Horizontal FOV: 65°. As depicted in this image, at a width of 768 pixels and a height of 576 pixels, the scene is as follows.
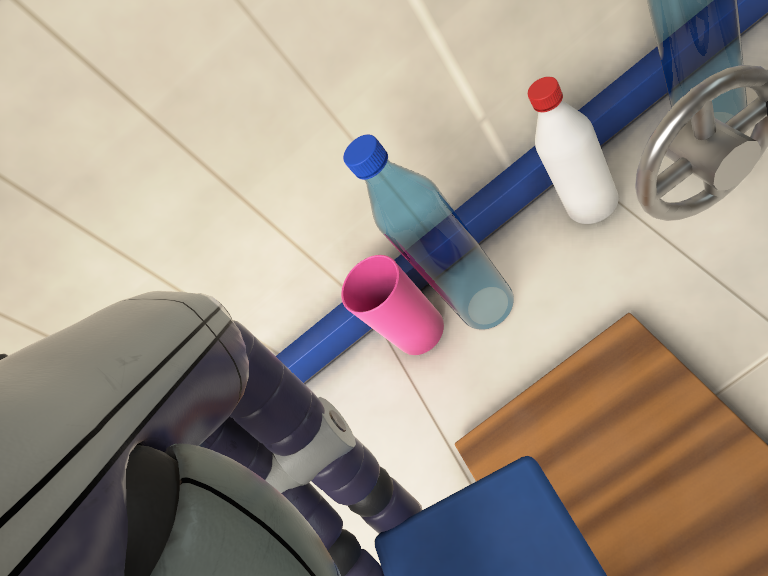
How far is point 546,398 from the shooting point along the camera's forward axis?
0.56 m

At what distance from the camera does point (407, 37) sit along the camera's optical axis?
55.1 cm

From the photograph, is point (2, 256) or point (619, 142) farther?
point (619, 142)

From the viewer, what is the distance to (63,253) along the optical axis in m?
0.55

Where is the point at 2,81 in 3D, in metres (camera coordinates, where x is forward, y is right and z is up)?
(0.447, -0.285, 0.154)

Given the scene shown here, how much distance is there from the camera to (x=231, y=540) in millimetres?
76

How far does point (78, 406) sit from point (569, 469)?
1.665ft

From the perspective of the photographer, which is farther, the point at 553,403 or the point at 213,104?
the point at 553,403

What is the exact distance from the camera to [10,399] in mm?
68

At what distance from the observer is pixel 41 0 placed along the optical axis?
42.5 centimetres

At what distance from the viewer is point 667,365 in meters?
0.52

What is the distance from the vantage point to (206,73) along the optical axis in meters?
0.50

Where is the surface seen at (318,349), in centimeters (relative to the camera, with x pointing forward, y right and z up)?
(72.5, -7.9, -7.5)

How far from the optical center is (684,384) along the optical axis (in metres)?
0.50

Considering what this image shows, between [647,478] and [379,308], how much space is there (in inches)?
10.98

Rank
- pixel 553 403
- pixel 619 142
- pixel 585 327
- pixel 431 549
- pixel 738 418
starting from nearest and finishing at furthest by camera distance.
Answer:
pixel 431 549 < pixel 738 418 < pixel 553 403 < pixel 585 327 < pixel 619 142

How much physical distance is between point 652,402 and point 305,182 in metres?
0.38

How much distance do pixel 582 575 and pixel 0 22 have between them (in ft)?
1.63

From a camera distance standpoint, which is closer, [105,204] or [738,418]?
[738,418]

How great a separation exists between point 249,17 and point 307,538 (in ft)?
1.59

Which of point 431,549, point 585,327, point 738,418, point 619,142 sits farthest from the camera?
point 619,142

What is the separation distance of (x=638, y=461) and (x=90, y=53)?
21.38 inches

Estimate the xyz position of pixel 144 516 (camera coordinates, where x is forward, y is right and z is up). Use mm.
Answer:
(73, -29, -28)
